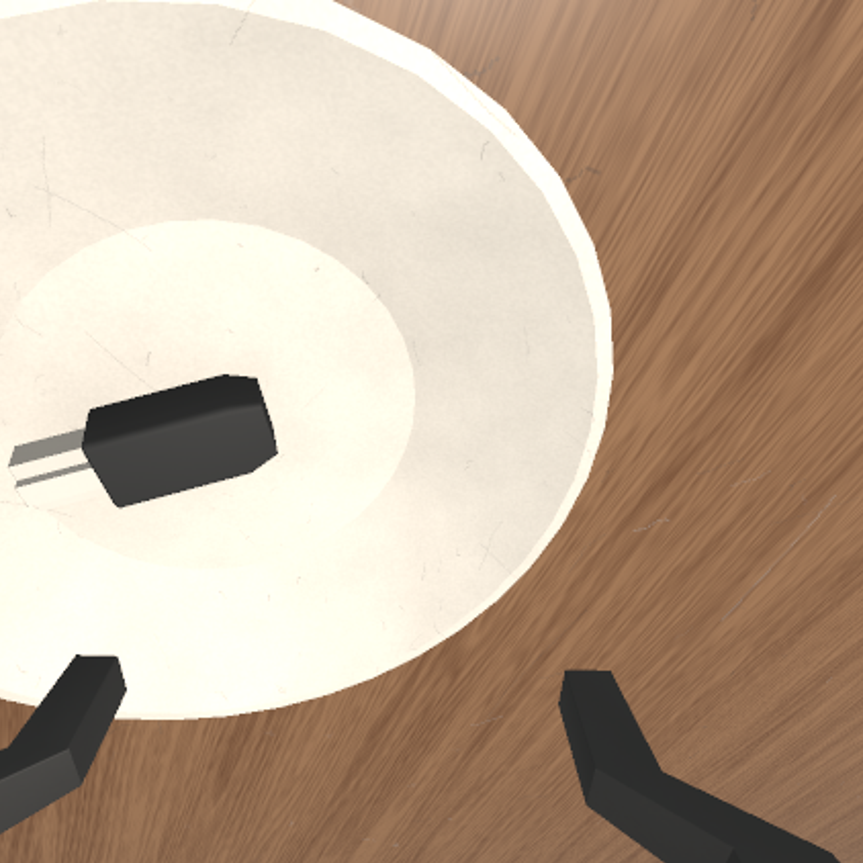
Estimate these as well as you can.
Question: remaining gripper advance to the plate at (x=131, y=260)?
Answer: 2.0 centimeters.

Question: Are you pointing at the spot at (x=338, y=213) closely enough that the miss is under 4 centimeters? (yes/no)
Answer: No.

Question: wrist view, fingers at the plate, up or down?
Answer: Up.

